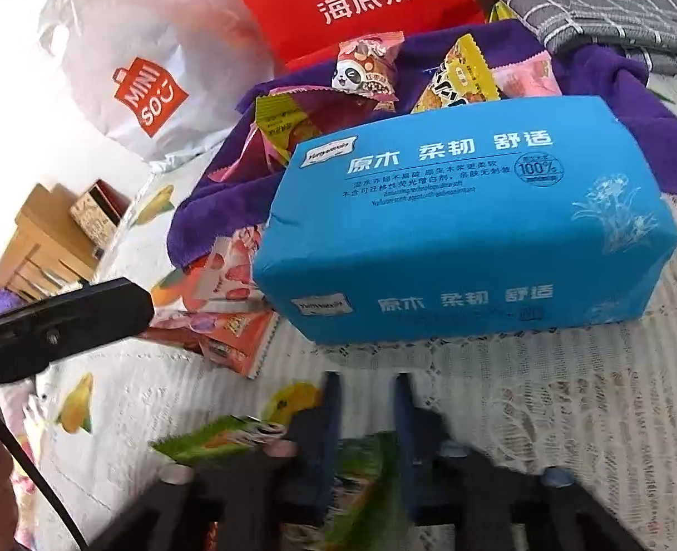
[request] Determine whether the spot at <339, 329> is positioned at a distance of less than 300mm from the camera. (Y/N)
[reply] Y
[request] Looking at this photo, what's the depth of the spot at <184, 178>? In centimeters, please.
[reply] about 38.3cm
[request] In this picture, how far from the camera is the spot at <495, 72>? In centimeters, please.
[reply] about 20.8cm
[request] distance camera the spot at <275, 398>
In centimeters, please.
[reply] about 16.0cm
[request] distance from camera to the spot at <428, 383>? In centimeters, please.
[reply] about 13.2cm
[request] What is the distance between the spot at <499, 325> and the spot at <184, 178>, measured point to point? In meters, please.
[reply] about 0.389m
